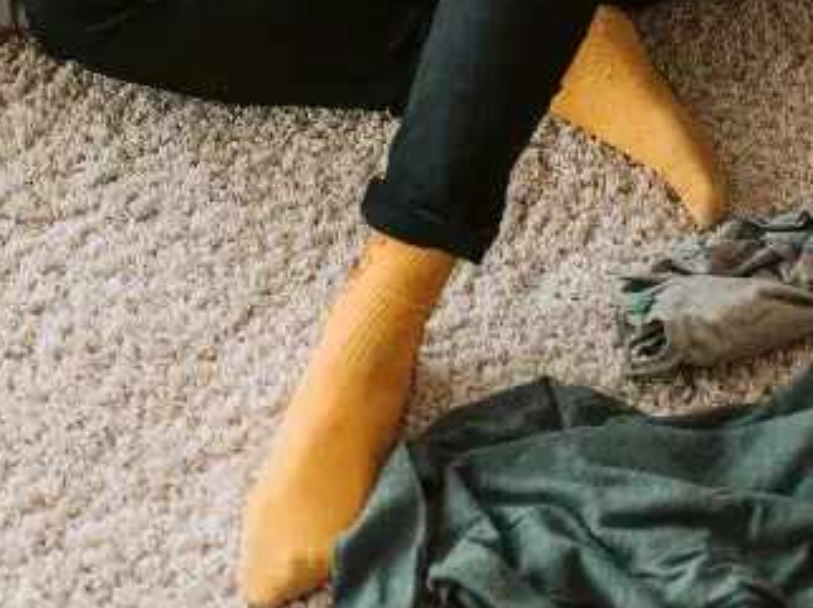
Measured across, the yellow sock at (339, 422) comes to 0.07 m.
